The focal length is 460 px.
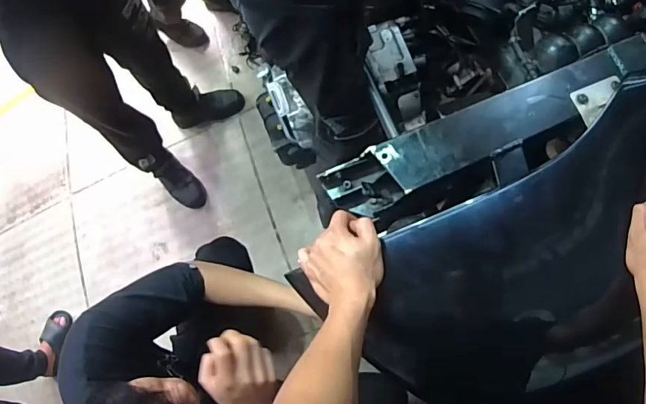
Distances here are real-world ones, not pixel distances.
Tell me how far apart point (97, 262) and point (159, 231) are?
304mm

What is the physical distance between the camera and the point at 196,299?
0.91 metres

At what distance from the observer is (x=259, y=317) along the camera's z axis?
1.22 metres

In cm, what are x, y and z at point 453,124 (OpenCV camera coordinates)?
(18.0, -10.6, 61.2)

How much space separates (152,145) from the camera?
1.43 meters

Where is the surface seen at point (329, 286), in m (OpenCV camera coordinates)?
(0.006, 0.103, 0.553)

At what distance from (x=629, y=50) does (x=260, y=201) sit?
118.5cm

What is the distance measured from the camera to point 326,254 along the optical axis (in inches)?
21.72

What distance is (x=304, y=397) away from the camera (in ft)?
1.19

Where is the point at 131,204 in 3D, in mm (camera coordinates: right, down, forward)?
(-726, 29, 1638)

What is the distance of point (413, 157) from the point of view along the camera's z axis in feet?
2.00

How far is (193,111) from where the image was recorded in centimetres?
158.7

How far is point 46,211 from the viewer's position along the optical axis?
169.9 centimetres

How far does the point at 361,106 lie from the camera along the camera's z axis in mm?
849
